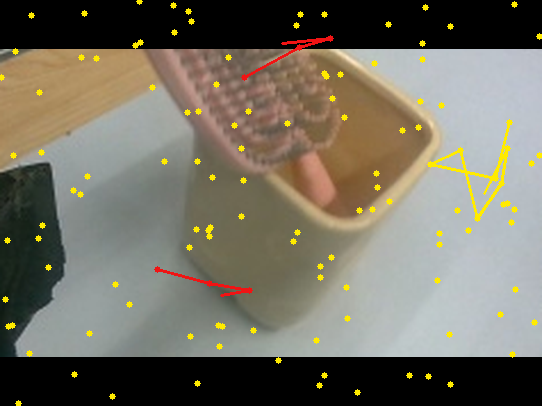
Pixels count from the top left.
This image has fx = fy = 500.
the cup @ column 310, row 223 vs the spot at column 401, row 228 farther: the spot at column 401, row 228
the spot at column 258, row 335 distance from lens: 25.7 centimetres
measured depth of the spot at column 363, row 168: 24.9 centimetres
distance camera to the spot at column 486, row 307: 29.4 centimetres
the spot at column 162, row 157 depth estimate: 30.2 centimetres
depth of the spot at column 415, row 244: 30.8 centimetres
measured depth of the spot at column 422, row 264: 30.1 centimetres
